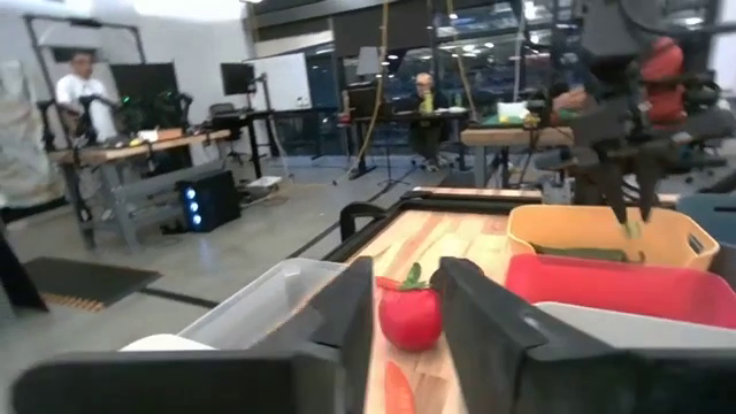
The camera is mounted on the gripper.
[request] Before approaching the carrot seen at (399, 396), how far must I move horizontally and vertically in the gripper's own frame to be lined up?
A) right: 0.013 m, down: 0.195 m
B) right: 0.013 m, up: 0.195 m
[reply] A
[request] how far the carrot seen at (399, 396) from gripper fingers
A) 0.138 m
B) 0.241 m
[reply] B
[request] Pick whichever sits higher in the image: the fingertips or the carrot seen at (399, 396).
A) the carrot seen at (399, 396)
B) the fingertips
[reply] B
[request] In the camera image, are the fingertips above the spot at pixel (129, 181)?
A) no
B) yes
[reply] A
